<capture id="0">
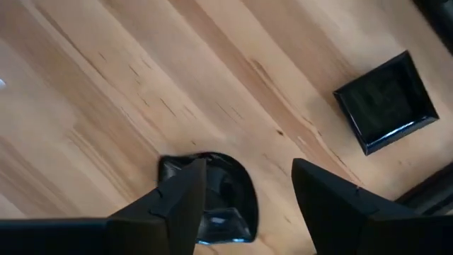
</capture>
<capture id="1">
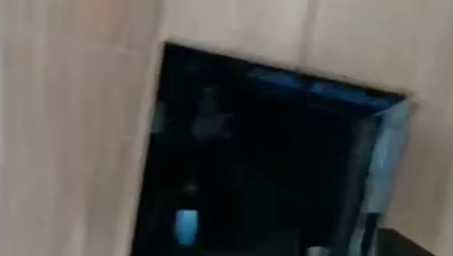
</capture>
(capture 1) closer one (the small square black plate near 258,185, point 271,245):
point 271,245
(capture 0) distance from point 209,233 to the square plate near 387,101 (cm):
20
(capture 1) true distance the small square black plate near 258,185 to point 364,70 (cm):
4
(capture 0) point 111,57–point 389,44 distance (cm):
23
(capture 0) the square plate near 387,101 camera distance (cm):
18
